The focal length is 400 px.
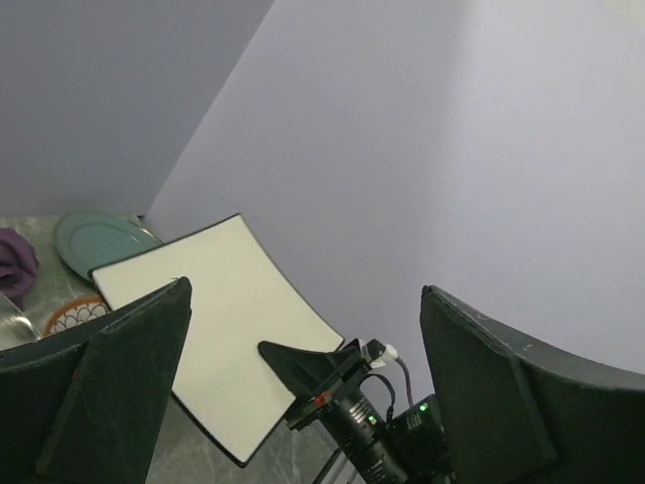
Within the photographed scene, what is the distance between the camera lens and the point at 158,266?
39.2cm

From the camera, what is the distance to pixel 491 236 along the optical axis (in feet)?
2.149

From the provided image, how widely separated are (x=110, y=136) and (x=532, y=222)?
2.515ft

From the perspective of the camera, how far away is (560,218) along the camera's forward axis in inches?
24.00

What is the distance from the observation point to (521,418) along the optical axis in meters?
0.073

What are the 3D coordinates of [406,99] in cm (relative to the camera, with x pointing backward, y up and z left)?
(-69.0, 25.5, -15.0)

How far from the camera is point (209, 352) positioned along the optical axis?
381 millimetres

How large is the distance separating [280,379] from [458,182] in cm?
45.1

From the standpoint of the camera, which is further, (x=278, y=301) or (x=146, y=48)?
(x=146, y=48)

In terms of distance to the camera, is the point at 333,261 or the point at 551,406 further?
the point at 333,261

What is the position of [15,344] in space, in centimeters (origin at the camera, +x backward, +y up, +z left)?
(-14.7, -3.8, 11.5)

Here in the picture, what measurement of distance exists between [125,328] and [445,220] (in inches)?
25.40

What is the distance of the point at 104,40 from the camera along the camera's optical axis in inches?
23.87

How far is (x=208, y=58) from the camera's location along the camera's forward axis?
2.535ft

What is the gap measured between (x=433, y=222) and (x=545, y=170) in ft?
0.621

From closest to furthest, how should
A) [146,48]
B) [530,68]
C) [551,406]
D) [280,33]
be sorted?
[551,406], [530,68], [146,48], [280,33]

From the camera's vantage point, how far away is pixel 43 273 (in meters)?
0.666
